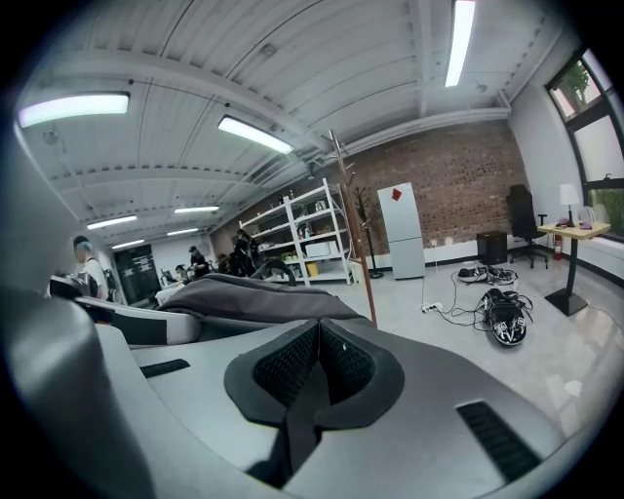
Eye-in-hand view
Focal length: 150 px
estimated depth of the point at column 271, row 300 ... 16 centimetres
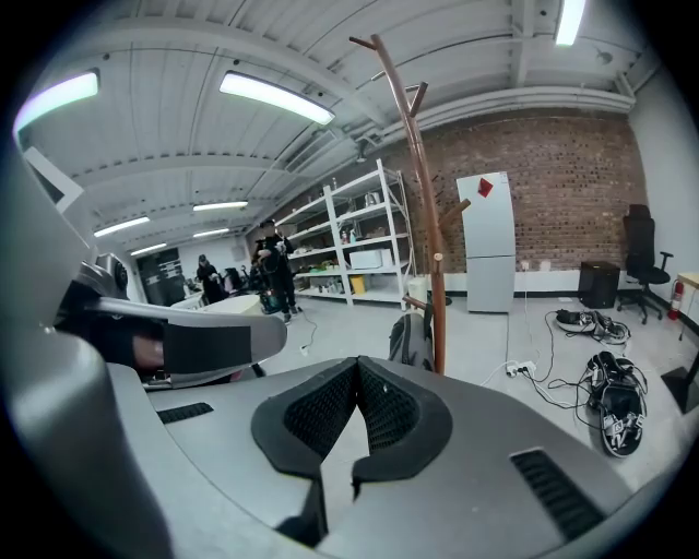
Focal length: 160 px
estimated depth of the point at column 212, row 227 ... 430 centimetres
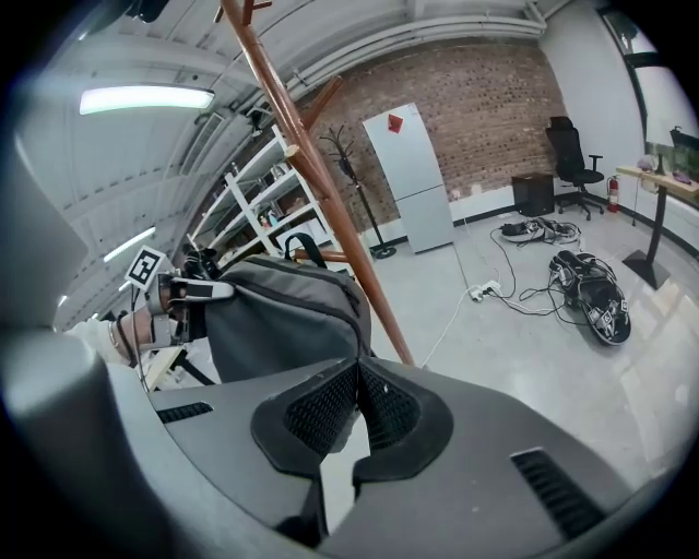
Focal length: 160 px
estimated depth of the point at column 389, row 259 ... 204 centimetres
